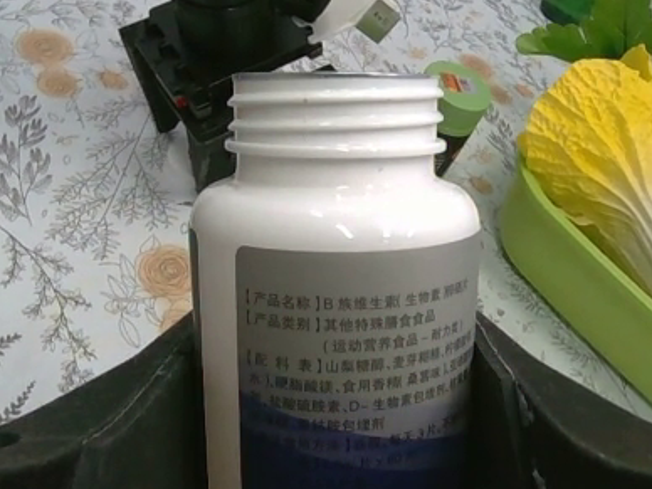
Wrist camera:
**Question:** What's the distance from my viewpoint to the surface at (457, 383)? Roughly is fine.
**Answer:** roughly 11 cm

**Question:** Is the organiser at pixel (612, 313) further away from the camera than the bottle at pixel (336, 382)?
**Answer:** yes

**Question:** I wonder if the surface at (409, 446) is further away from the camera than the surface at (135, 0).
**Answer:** no

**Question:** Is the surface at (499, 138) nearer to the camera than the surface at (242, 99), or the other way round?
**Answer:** the surface at (242, 99)

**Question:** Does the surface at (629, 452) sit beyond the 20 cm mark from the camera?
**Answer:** no

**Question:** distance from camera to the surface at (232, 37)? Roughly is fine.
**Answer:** roughly 36 cm

